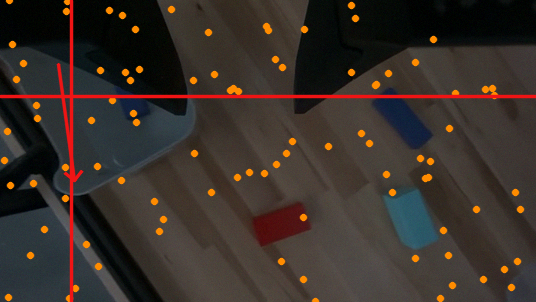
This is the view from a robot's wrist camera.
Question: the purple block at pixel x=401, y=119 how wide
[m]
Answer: 0.028 m

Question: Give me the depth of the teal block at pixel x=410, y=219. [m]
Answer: 0.294 m

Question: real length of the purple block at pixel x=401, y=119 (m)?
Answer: 0.078 m

